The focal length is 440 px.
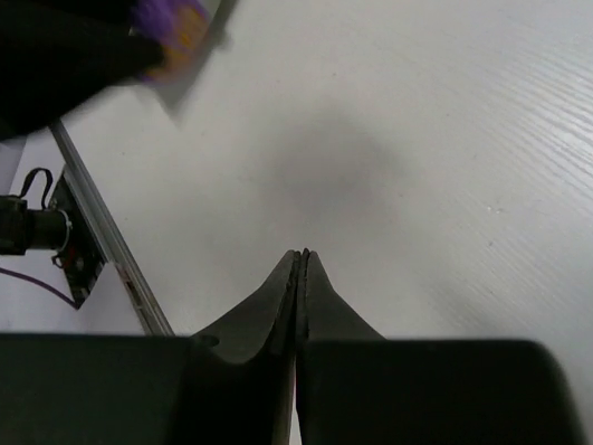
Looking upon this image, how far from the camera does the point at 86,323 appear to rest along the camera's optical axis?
663 mm

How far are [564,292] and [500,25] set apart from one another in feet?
0.598

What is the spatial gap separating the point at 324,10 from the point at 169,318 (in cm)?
38.0

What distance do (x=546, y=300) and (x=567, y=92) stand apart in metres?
0.129

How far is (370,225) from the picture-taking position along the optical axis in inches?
13.76

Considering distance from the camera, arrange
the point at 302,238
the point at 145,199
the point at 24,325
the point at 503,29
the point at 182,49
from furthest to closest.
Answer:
the point at 24,325 → the point at 145,199 → the point at 302,238 → the point at 503,29 → the point at 182,49

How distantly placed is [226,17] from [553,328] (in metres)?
0.448

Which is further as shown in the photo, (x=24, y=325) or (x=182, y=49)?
(x=24, y=325)

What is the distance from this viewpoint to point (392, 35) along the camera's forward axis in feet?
1.136

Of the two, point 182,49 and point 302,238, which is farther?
point 302,238

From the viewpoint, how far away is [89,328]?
0.654 meters

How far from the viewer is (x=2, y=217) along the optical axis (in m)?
0.608

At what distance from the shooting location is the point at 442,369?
3.2cm

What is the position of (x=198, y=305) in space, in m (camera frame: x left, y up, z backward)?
(0.109, -0.092, -0.494)

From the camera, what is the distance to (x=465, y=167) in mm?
300

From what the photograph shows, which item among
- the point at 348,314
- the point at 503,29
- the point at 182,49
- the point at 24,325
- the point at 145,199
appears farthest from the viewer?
the point at 24,325

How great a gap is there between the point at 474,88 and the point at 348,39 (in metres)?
0.129

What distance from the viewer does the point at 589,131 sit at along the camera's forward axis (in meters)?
0.250

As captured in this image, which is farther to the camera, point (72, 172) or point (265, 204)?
point (72, 172)

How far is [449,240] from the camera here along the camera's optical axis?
305 mm

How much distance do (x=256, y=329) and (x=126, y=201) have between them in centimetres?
58.2

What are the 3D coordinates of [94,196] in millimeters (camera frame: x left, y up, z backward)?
(310, 41, -685)

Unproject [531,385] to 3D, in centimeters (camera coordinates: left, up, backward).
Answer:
(-1.7, -1.2, -3.1)
